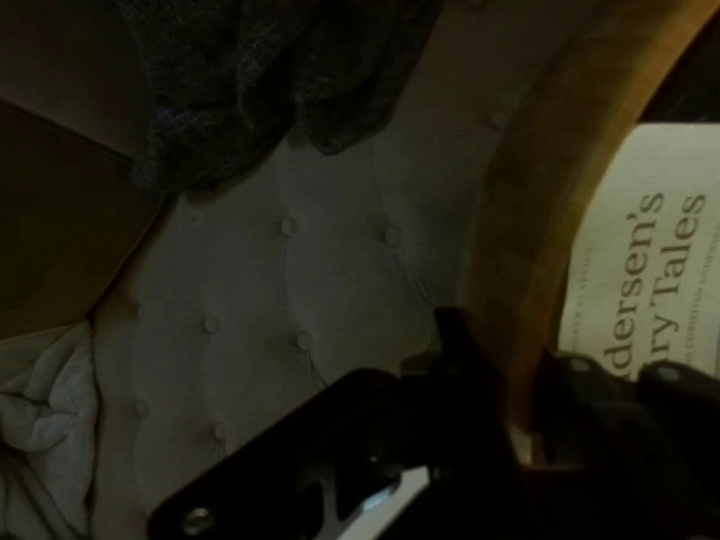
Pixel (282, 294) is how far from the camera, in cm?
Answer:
~62.8 centimetres
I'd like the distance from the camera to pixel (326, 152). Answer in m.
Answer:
~0.605 metres
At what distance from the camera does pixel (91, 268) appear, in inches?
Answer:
~27.4 inches
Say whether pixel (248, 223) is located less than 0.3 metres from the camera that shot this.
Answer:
no
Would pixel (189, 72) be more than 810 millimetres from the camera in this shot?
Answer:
no
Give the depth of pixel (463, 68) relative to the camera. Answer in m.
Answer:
~0.551 metres
